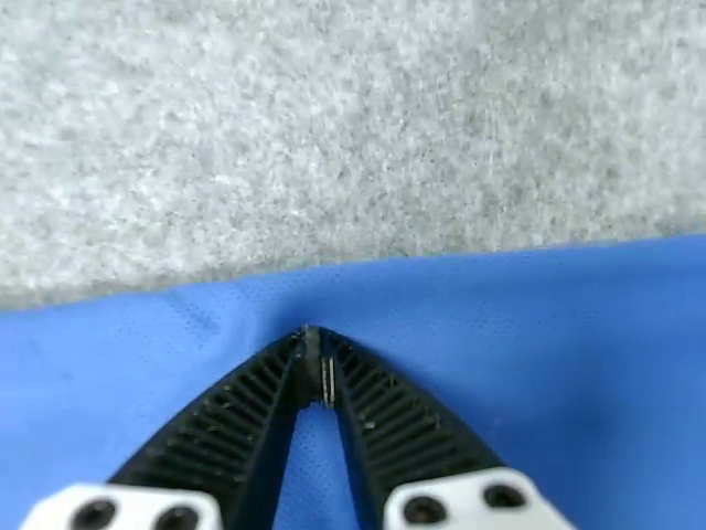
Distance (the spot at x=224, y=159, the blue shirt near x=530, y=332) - 9 centimetres
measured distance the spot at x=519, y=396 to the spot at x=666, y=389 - 4 centimetres
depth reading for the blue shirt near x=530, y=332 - 13 centimetres
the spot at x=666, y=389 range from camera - 13 centimetres
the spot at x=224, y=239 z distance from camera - 13 centimetres
